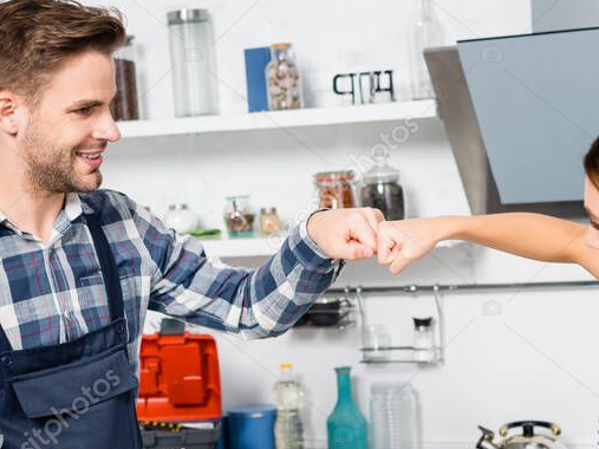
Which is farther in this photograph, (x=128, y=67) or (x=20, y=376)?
(x=128, y=67)

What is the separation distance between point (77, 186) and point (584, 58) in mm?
1226

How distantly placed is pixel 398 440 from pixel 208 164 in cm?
90

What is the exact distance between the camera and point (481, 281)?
306 cm

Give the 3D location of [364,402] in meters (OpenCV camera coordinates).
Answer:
(0.17, 0.47, 3.18)

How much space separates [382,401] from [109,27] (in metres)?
1.51

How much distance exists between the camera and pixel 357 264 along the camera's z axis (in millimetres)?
3164

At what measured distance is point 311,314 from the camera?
122 inches

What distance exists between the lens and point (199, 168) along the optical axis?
329 centimetres

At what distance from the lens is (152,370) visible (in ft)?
9.96

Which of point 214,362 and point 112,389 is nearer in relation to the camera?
point 112,389

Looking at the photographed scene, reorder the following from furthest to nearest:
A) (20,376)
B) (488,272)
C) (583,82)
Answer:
(488,272) > (583,82) > (20,376)

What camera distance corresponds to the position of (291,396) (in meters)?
3.10

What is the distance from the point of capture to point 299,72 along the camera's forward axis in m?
3.12

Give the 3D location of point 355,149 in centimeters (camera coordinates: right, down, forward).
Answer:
(14, -19, 312)

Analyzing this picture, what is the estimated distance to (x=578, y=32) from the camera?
2504 mm

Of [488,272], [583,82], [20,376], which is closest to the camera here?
[20,376]

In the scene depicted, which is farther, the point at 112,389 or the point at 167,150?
the point at 167,150

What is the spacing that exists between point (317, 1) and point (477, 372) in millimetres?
1041

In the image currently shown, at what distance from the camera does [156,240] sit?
203 centimetres

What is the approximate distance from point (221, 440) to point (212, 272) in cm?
120

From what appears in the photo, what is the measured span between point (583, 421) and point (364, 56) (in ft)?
3.49

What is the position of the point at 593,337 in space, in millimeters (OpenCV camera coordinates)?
(716, 275, 2950)
